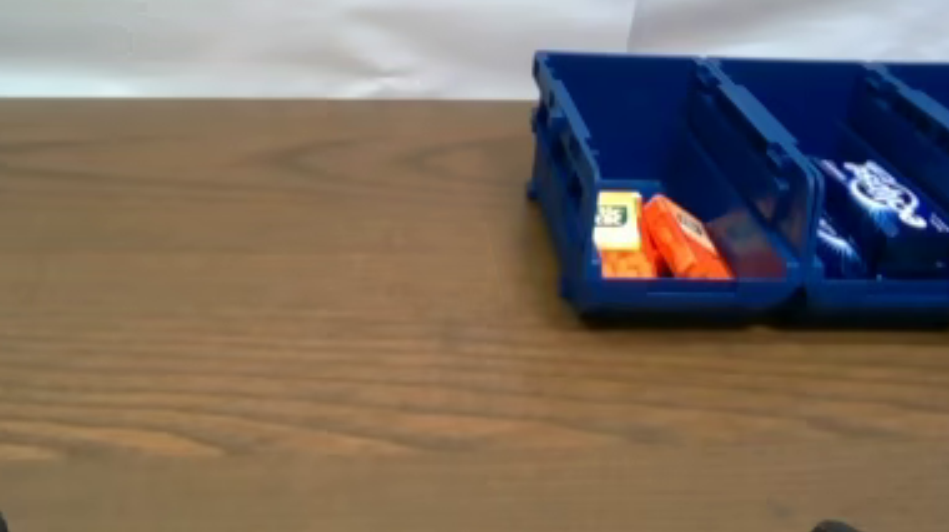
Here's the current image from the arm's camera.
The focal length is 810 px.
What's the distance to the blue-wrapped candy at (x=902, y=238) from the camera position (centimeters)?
The depth is 37.8 cm.
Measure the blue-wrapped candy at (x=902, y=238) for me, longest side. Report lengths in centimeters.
Somewhere around 8.3 cm.
